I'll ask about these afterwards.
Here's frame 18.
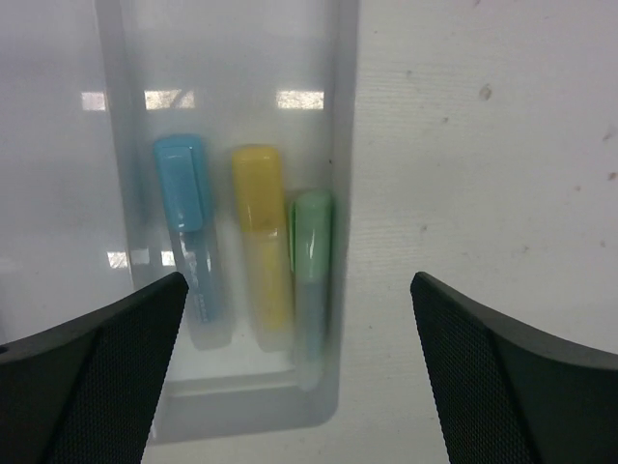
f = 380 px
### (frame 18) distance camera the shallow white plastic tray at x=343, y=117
Approximately 19.6 centimeters.

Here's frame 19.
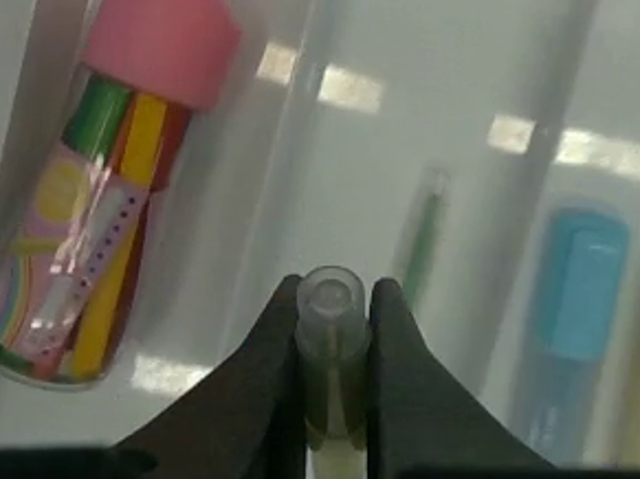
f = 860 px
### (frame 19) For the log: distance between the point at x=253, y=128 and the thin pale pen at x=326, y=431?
I'd say 17.2 centimeters.

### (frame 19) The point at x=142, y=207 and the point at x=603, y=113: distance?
Around 14.8 centimeters, point to point.

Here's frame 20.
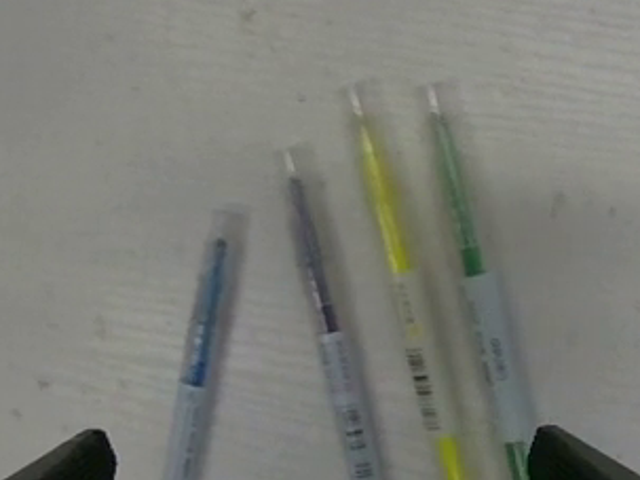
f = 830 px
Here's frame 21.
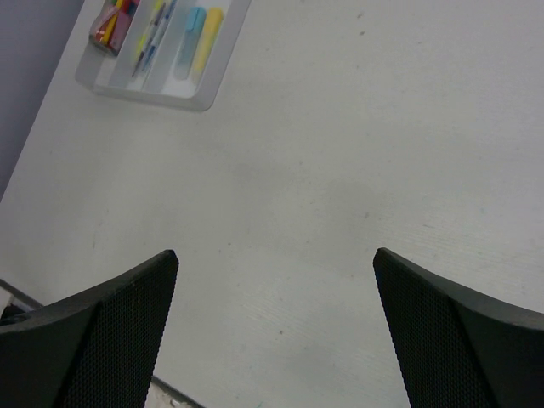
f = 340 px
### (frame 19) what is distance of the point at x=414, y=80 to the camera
Approximately 27.6 centimeters.

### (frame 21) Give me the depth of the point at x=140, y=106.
The camera is 52.8 centimeters from the point at x=140, y=106.

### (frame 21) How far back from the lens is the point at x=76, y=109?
Roughly 58.3 centimeters.

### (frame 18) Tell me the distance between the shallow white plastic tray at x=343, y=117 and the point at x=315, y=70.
2.7 centimeters

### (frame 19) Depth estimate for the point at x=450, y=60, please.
27.4 centimeters, roughly.

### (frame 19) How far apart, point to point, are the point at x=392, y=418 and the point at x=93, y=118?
Around 18.9 centimeters, point to point.

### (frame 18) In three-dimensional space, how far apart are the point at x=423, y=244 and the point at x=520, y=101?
About 9.7 centimeters, straight-line.

